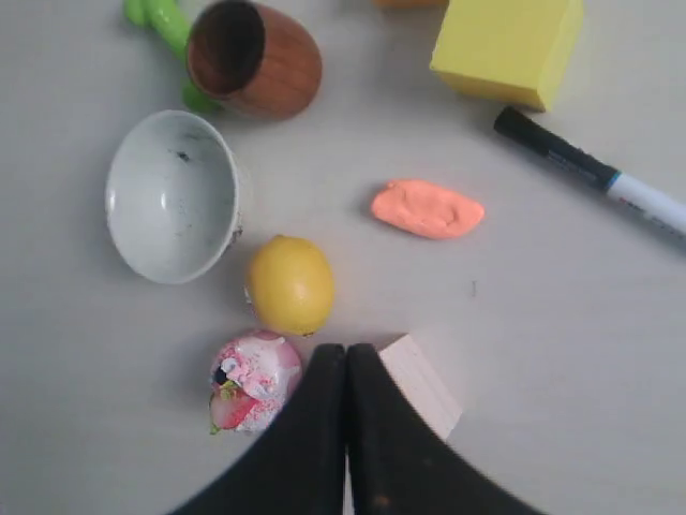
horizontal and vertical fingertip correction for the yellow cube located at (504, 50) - 0.085 m right, then 0.067 m up
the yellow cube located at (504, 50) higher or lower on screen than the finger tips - higher
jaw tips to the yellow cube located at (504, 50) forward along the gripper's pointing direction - 0.191 m
